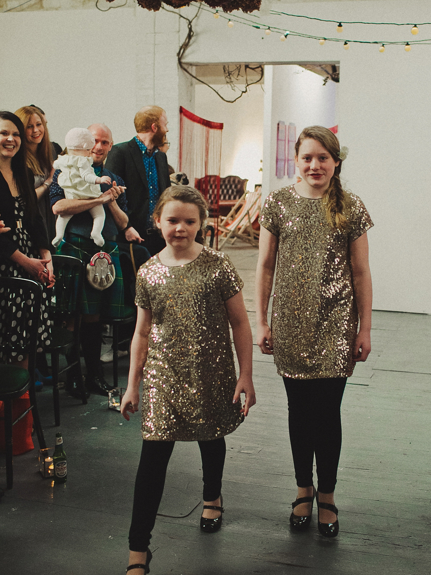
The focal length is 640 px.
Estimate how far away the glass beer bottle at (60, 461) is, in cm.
275.6
